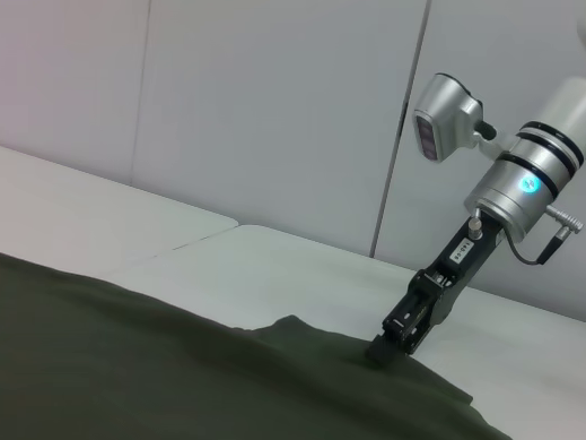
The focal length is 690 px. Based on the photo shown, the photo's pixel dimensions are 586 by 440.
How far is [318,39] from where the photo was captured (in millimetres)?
858

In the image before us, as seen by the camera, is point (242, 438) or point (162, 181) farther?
point (162, 181)

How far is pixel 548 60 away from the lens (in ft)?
2.52

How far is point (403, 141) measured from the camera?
33.19 inches

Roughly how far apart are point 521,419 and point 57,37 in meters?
0.81

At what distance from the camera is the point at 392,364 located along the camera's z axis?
553 mm

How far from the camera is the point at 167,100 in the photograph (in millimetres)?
953

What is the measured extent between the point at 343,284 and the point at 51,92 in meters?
0.55

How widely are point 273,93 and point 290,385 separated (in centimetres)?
48.5

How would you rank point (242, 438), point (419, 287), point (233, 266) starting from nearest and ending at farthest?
point (242, 438), point (419, 287), point (233, 266)

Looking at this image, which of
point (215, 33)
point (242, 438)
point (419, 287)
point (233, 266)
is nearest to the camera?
point (242, 438)

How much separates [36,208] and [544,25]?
61.3cm

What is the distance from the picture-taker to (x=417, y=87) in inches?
32.44

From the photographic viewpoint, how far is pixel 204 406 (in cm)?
46.1

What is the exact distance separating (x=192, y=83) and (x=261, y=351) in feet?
1.67

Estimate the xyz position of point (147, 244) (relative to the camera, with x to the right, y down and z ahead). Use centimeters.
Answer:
(-16.3, 2.8, 77.2)

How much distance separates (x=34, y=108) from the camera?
3.397ft

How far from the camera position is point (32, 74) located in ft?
3.36

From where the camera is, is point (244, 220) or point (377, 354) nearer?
point (377, 354)

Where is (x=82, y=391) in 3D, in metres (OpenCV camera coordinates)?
(-0.138, 0.113, 0.455)

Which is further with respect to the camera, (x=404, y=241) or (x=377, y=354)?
(x=404, y=241)

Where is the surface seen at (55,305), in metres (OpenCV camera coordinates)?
(-0.195, 0.071, 0.571)

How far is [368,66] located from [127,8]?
1.144 ft
